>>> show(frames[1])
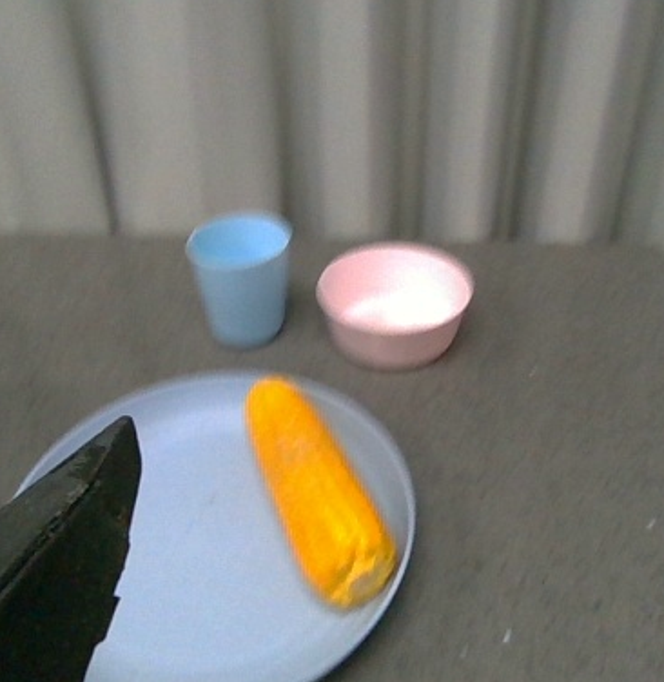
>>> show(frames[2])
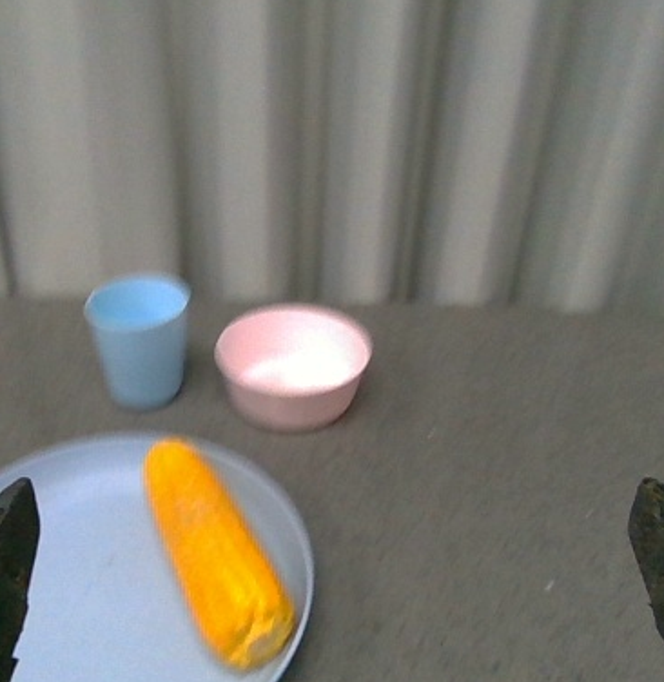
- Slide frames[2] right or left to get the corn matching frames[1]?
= right
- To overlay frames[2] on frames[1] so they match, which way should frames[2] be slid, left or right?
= right
